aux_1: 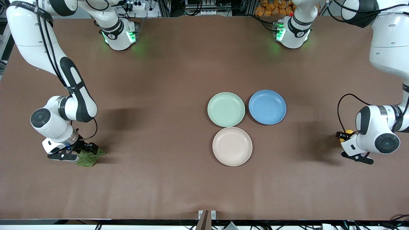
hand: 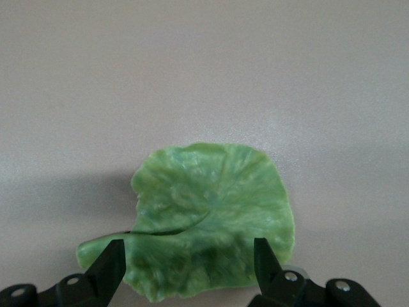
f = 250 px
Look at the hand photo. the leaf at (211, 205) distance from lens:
17 centimetres
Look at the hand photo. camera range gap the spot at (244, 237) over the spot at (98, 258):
4 centimetres
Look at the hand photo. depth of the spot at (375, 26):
19 centimetres
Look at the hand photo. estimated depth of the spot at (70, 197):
17 centimetres
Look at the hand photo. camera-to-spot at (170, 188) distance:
17 centimetres
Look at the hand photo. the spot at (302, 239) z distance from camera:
18 centimetres
